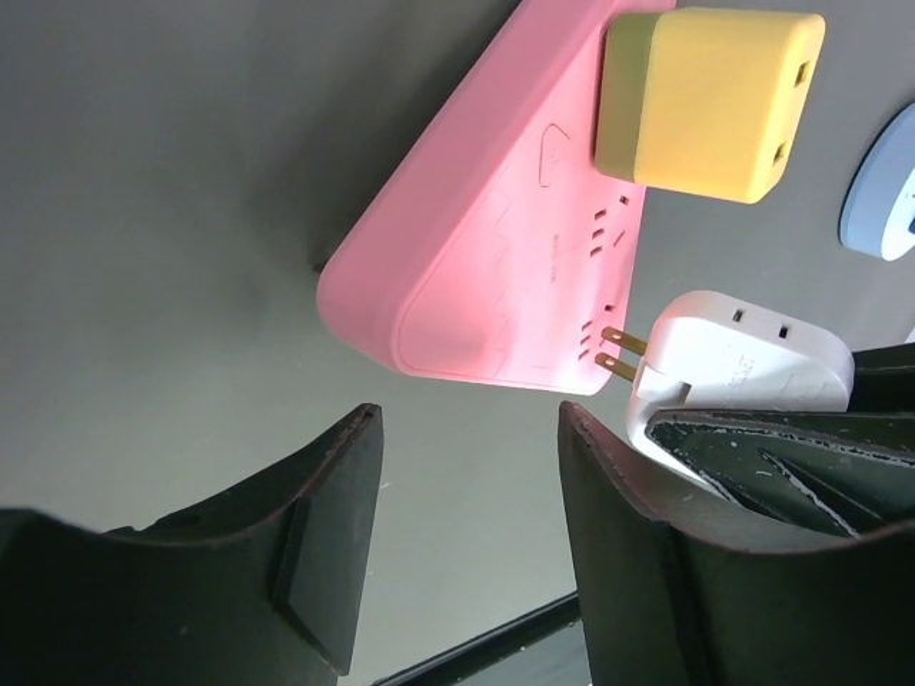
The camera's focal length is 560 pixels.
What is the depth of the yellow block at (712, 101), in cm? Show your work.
Actual size ≈ 4.7 cm
Edges: (600, 89), (801, 111)
Apparent size = √((801 − 600)² + (111 − 89)²) = 202 px
Depth = focal length × actual size ÷ apparent size = 560 × 4.7 ÷ 202 = 13.0 cm
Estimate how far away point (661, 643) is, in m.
0.067
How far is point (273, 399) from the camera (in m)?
0.177
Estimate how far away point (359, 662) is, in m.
0.282
